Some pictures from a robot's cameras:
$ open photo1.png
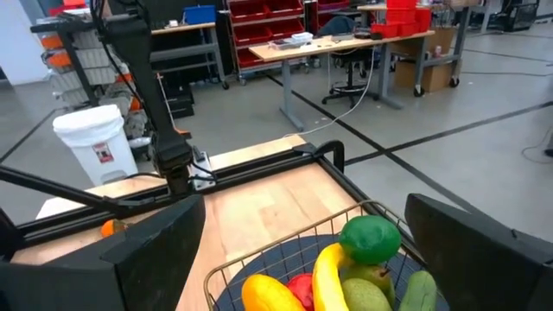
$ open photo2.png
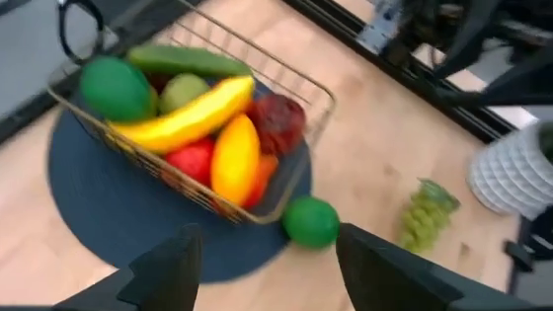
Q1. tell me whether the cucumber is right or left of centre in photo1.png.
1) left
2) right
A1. 2

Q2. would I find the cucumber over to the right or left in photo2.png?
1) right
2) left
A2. 2

